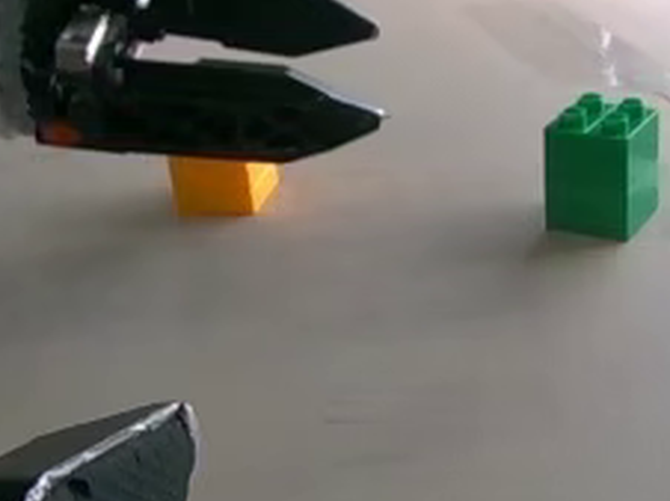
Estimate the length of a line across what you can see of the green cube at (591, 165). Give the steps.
Actual size: about 3.7 cm
Edge pixels: (545, 164), (655, 167)
Size in the image = sqrt((655 - 545)^2 + (167 - 164)^2) = 110 px
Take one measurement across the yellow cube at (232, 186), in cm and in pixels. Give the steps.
Actual size: about 3.6 cm
Edge pixels: (173, 186), (274, 186)
Size in the image = 274 - 173 = 101 px
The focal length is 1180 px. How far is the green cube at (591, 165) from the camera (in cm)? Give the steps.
Depth = focal length * actual size / size in the image = 1180 * 3.7 / 110 = 39.7 cm
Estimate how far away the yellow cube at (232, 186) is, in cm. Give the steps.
Depth = focal length * actual size / size in the image = 1180 * 3.6 / 101 = 42.1 cm
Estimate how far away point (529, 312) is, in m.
0.354
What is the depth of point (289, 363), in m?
0.336
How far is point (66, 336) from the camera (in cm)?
35.7
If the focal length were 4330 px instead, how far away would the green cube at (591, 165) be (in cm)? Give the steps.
Depth = focal length * actual size / size in the image = 4330 * 3.7 / 110 = 145.6 cm
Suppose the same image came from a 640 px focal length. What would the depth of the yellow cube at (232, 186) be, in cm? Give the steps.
Depth = focal length * actual size / size in the image = 640 * 3.6 / 101 = 22.8 cm
